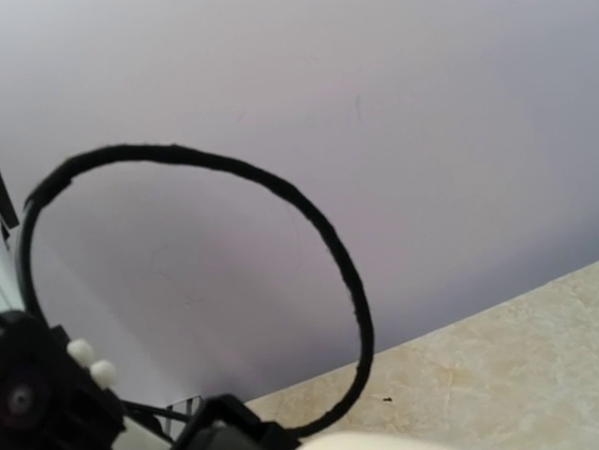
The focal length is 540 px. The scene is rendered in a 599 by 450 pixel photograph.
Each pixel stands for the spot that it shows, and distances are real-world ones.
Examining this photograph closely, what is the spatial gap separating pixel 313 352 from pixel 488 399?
25.9 cm

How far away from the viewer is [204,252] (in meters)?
0.651

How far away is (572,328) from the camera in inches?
22.98

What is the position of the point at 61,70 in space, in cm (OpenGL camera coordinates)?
(-26.2, 17.1, -55.5)

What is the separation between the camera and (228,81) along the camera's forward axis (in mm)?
587

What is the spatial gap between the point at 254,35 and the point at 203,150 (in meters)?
0.142

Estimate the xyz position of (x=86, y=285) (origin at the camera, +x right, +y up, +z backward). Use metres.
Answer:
(-0.266, -0.075, -0.644)

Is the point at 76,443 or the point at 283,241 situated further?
the point at 283,241

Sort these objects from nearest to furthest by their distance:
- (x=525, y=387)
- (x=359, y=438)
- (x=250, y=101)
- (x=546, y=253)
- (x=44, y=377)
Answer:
(x=359, y=438)
(x=44, y=377)
(x=525, y=387)
(x=250, y=101)
(x=546, y=253)

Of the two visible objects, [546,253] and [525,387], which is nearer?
[525,387]

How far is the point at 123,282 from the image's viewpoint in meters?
0.650

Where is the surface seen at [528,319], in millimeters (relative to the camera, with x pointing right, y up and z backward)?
(282, -116, -630)

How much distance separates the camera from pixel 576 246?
28.78 inches

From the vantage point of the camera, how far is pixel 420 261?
2.295ft

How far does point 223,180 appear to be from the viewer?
2.049ft

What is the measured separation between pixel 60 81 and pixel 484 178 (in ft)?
1.718

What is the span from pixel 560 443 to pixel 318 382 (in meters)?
0.302

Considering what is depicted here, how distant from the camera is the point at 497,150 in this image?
66.2 cm

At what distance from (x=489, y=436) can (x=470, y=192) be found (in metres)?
0.312

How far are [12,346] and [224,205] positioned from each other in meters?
0.518

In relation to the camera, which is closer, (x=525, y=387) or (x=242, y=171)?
(x=525, y=387)

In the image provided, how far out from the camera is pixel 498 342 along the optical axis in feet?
2.005

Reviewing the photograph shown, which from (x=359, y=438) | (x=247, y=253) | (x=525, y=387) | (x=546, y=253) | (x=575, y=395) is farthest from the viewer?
(x=546, y=253)
